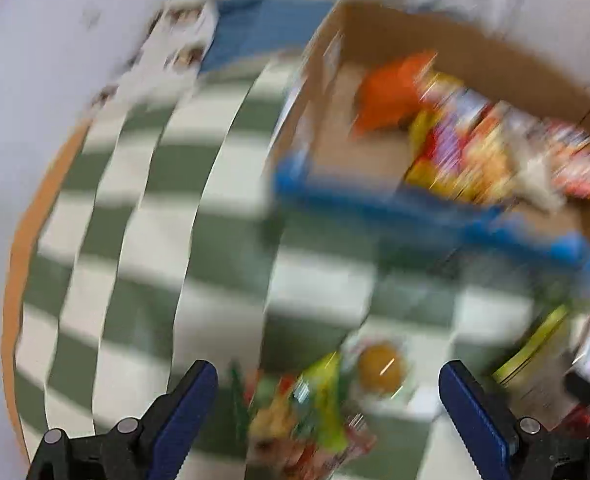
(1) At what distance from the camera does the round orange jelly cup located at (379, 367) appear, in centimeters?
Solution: about 19.8 cm
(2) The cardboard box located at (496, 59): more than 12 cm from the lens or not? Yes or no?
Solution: yes
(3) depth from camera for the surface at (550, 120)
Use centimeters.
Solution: about 24.4 cm
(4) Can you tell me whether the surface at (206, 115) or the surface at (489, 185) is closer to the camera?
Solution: the surface at (489, 185)
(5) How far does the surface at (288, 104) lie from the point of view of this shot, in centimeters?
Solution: about 15.5 cm
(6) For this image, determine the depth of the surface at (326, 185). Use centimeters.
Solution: about 13.3 cm
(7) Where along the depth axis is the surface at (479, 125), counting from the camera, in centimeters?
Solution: about 23.4 cm
